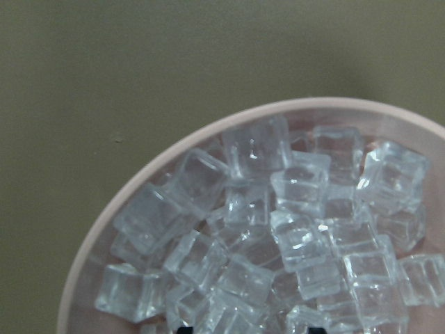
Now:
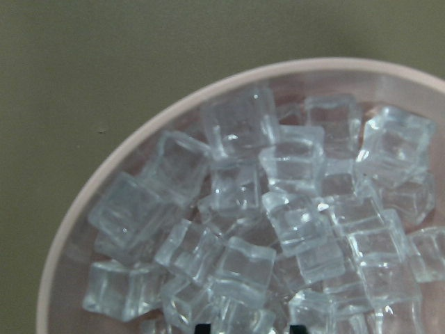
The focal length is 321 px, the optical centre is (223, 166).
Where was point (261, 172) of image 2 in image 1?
[270, 192]
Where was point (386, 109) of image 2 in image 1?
[387, 144]
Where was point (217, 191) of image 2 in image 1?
[230, 206]
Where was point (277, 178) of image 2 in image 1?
[284, 198]
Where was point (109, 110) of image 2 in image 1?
[127, 122]
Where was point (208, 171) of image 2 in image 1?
[223, 187]
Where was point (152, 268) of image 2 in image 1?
[161, 274]
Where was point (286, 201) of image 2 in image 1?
[290, 220]
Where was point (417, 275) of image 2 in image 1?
[405, 298]
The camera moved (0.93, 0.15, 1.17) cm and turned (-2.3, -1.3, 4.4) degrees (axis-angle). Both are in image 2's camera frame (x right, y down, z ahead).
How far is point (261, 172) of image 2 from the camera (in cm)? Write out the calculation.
In image 1: (270, 192)
Lens distortion: small
Without the rotation = (270, 192) rotated by (2.3, 1.3, -4.4) degrees = (279, 175)
Shift in x = 279 - 261 = 18 px
Pixels from centre = 279 - 223 = 56 px
Depth = (focal length * move right - pixels from centre * move ahead) / shift = (321 * 0.93 - 56 * 1.17) / 18 = (298.53 - 65.52) / 18 = 233.01 / 18 = 12.9 cm
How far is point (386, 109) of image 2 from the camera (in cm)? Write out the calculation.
In image 1: (387, 144)
Lens distortion: small
Without the rotation = (387, 144) rotated by (2.3, 1.3, -4.4) degrees = (394, 118)
Shift in y = 118 - 109 = 9 px, too small to triangulate
Estimated depth ≈ 12.7 cm
